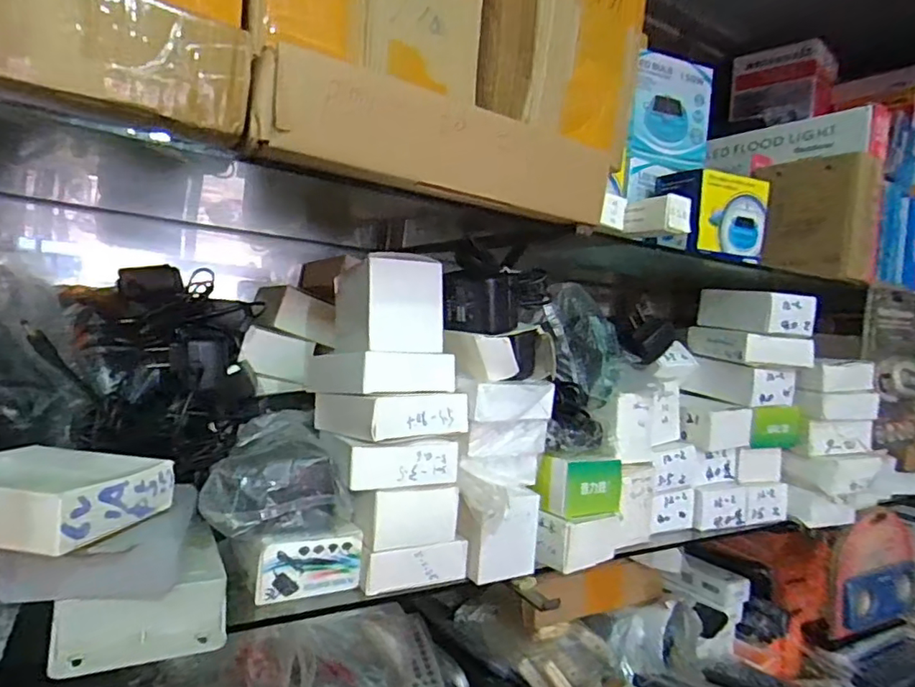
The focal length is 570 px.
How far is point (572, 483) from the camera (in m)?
0.464
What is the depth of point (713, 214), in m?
0.617
